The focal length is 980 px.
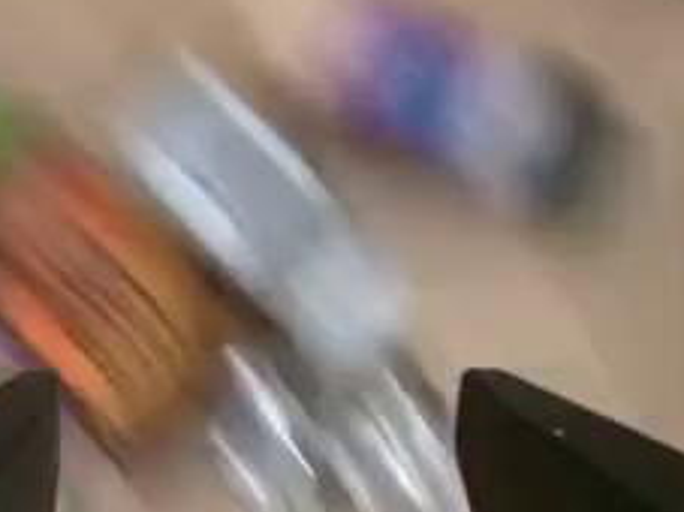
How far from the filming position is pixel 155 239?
1.117 feet

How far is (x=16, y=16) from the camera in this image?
37.5 centimetres

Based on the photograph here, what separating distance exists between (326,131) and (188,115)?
0.200 ft

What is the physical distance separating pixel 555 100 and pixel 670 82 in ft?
0.217

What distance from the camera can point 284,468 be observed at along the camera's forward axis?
33.8 cm

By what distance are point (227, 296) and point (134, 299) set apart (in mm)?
33

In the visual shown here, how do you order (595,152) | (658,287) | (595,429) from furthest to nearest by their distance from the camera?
(658,287) > (595,152) > (595,429)

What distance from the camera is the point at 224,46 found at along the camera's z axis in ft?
1.210

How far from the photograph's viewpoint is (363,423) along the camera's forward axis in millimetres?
343

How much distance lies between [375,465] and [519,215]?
0.099 metres

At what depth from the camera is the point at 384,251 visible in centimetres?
31.9

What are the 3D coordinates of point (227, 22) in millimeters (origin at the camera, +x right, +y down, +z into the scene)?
(-44, -89, 371)

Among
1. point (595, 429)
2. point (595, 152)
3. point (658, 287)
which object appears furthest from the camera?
point (658, 287)

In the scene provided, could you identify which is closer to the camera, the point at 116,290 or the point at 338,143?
the point at 116,290

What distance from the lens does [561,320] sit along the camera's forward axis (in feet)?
1.140

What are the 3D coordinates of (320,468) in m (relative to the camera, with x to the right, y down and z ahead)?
(-0.009, 0.073, 0.340)

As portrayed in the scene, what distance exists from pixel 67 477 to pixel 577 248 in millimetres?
195

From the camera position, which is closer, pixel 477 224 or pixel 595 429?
pixel 595 429

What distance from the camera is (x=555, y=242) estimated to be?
0.352m

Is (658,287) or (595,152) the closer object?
(595,152)

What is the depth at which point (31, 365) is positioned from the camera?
0.339 m

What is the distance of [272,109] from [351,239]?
0.247 feet

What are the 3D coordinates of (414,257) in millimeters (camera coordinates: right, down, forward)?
(23, 0, 353)
